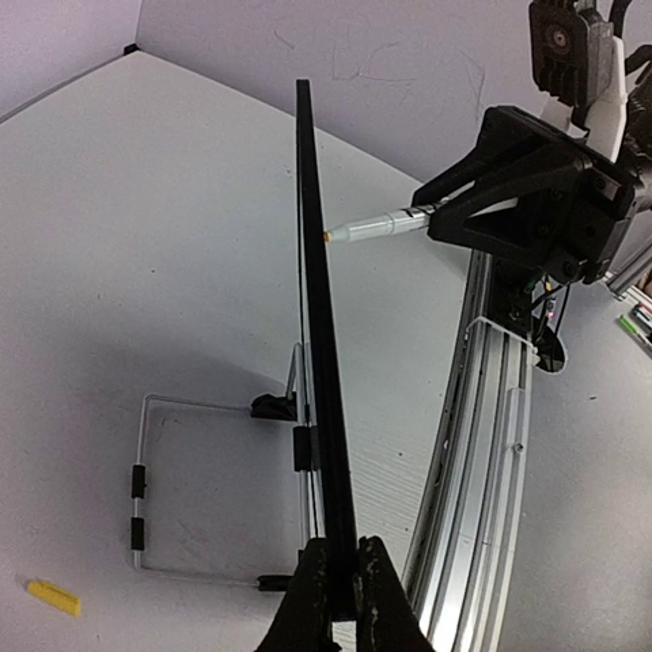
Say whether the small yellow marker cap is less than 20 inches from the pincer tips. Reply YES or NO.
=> YES
